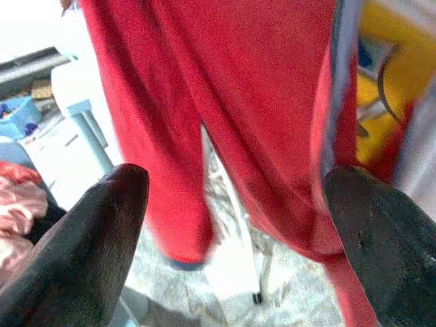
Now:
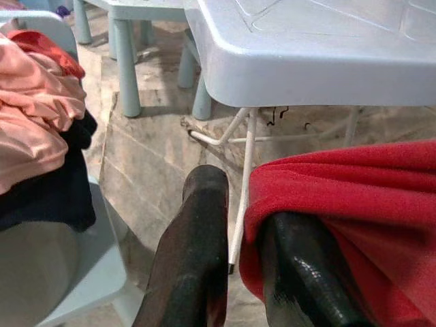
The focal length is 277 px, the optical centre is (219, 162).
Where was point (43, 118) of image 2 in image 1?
[2, 229]
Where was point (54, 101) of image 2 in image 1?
[10, 211]
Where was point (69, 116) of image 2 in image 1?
[27, 218]
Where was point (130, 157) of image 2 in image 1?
hidden
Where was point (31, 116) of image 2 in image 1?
out of view
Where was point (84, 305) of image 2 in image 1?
out of view
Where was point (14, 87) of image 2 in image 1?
out of view
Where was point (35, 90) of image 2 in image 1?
out of view
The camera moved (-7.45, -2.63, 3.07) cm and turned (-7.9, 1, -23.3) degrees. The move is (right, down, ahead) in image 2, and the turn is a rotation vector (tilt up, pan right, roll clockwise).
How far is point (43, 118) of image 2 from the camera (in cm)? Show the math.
In image 1: (2, 229)
Lens distortion: small
With the camera's turn undone = (2, 229) rotated by (7.9, -1, 23.3) degrees = (-7, 99)
Disparity in x = -7 − 43 = -50 px
Pixels from centre = -7 − 219 = -226 px
Depth = (focal length × move right − pixels from centre × move ahead) ÷ disparity = (277 × (-7.45) − (-226) × 3.07) ÷ (-50) = (-2063.65 − (-693.82)) ÷ (-50) = -1369.83 ÷ (-50) = 27.4 cm
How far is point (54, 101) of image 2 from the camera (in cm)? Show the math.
In image 1: (10, 211)
Lens distortion: small
With the camera's turn undone = (10, 211) rotated by (7.9, -1, 23.3) degrees = (6, 85)
Disparity in x = 6 − 54 = -48 px
Pixels from centre = 6 − 219 = -213 px
Depth = (focal length × move right − pixels from centre × move ahead) ÷ disparity = (277 × (-7.45) − (-213) × 3.07) ÷ (-48) = (-2063.65 − (-653.91)) ÷ (-48) = -1409.74 ÷ (-48) = 29.4 cm
